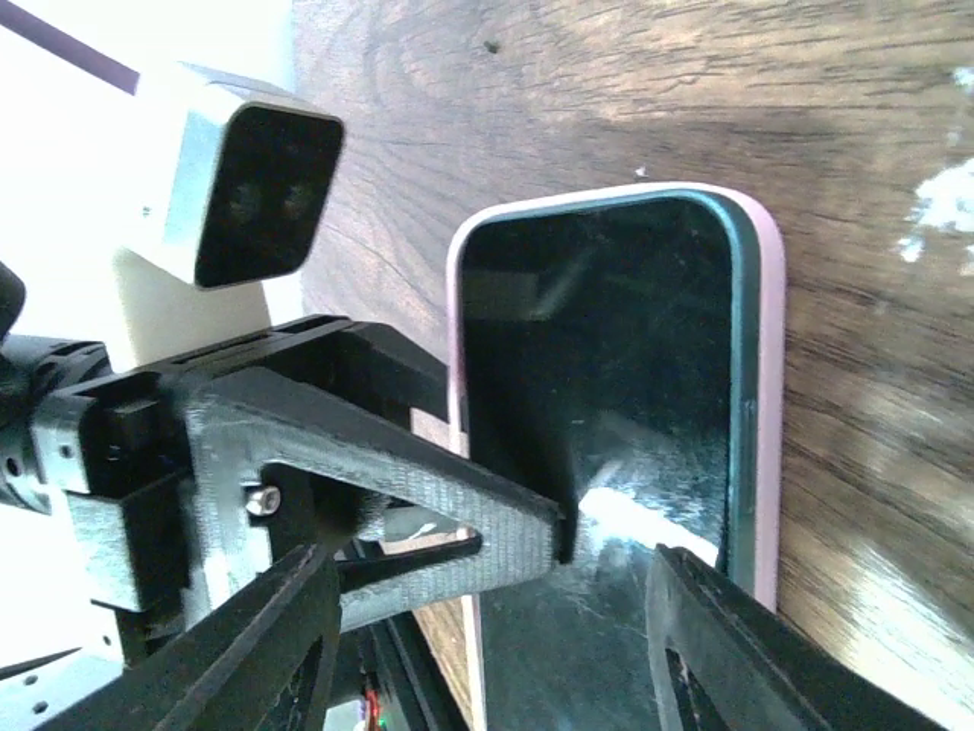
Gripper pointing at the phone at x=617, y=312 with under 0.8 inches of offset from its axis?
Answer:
nope
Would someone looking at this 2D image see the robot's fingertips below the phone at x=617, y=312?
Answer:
yep
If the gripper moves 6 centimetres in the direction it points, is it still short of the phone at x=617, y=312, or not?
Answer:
nope
